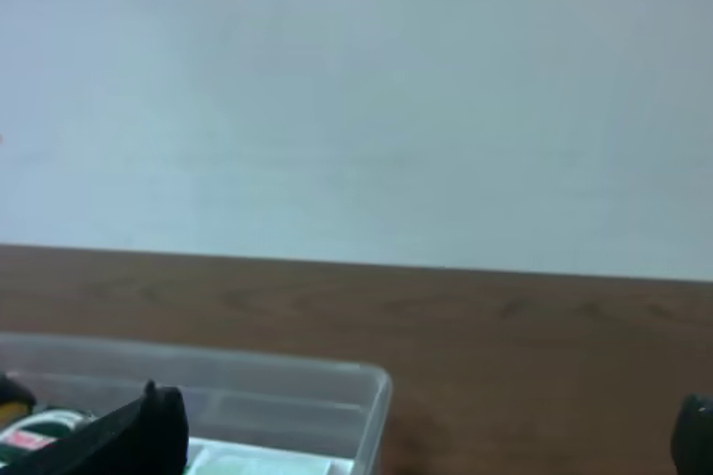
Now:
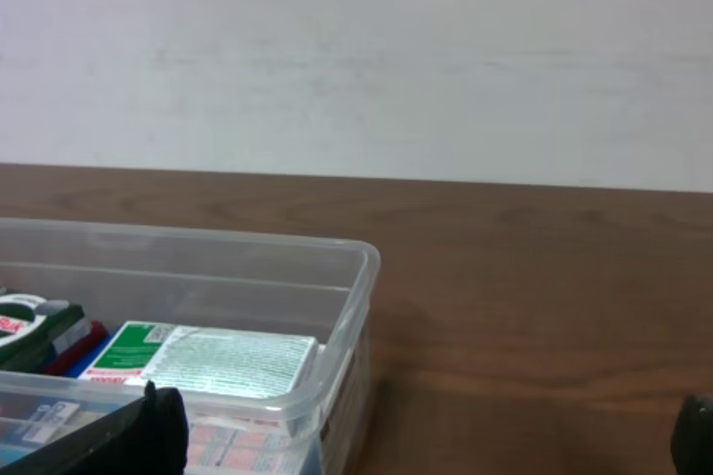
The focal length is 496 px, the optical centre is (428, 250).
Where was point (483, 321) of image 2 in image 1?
[488, 426]
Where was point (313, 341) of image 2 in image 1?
[329, 464]
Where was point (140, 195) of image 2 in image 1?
[161, 281]
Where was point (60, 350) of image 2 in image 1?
hidden
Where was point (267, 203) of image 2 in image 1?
[281, 291]
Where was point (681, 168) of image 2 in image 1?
[676, 258]
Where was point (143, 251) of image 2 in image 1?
[173, 367]
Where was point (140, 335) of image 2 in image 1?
hidden
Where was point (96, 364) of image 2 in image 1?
out of view
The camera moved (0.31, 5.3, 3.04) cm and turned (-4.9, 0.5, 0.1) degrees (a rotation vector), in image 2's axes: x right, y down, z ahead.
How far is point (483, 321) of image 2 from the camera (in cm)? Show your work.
Match in image 1: (488, 426)
Lens distortion: small
Without the rotation = (488, 426) rotated by (4.9, -0.5, -0.1) degrees = (482, 379)
Parallax in y = 379 - 321 = 58 px
Pixels from centre = 379 - 250 = 129 px
Depth = (focal length * move down - pixels from centre * move ahead) / parallax = (496 * 5.3 - 129 * 3.04) / 58 = (2628.8 - 392.16) / 58 = 2236.64 / 58 = 38.6 cm
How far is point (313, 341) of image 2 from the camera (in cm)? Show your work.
Match in image 1: (329, 464)
Lens distortion: small
Without the rotation = (329, 464) rotated by (4.9, -0.5, -0.1) degrees = (328, 416)
Parallax in y = 416 - 341 = 75 px
Pixels from centre = 416 - 250 = 166 px
Depth = (focal length * move down - pixels from centre * move ahead) / parallax = (496 * 5.3 - 166 * 3.04) / 75 = (2628.8 - 504.64) / 75 = 2124.16 / 75 = 28.3 cm
